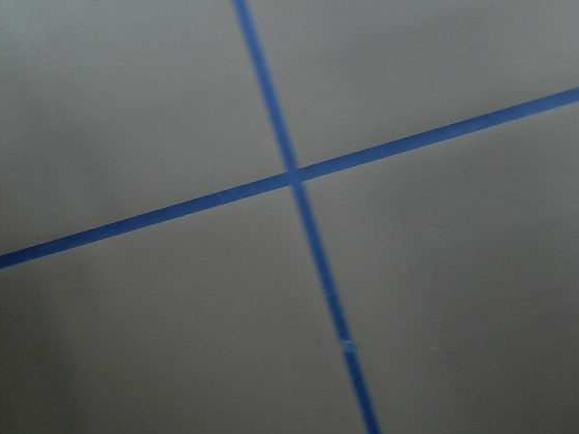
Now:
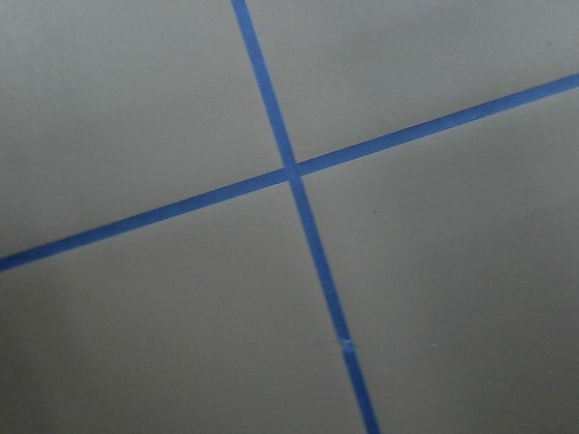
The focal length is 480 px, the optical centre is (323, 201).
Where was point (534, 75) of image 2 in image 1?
[540, 86]
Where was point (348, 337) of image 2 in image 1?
[348, 338]
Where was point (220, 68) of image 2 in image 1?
[223, 72]
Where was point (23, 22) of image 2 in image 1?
[27, 20]
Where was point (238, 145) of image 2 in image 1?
[241, 149]
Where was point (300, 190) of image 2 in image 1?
[302, 195]
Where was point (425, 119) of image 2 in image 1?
[428, 128]
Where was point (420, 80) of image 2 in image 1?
[424, 88]
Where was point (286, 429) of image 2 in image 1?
[283, 421]
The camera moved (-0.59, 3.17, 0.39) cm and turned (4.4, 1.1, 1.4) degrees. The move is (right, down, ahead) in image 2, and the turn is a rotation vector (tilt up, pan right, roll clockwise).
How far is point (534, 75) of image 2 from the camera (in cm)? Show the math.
In image 1: (540, 86)
Lens distortion: small
Without the rotation = (540, 86) rotated by (-4.4, -1.1, -1.4) degrees = (523, 120)
Shift in y = 120 - 75 = 45 px
Pixels from centre = 120 - 201 = -81 px
Depth = (focal length × move down - pixels from centre × move ahead) / shift = (480 × 3.17 - (-81) × 0.39) / 45 = (1521.6 - (-31.59)) / 45 = 1553.19 / 45 = 34.5 cm
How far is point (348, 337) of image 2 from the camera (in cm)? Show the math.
In image 1: (348, 338)
Lens distortion: small
Without the rotation = (348, 338) rotated by (-4.4, -1.1, -1.4) degrees = (343, 378)
Shift in y = 378 - 337 = 41 px
Pixels from centre = 378 - 201 = 177 px
Depth = (focal length × move down - pixels from centre × move ahead) / shift = (480 × 3.17 - 177 × 0.39) / 41 = (1521.6 - 69.03) / 41 = 1452.57 / 41 = 35.4 cm
